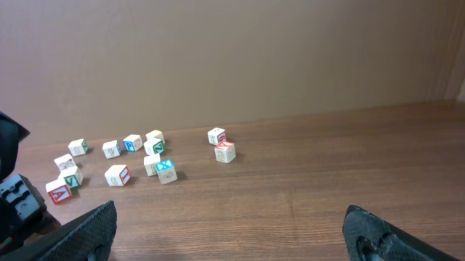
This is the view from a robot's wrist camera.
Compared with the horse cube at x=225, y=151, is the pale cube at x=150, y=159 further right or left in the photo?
Left
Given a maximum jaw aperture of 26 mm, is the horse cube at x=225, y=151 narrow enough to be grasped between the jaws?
Nope
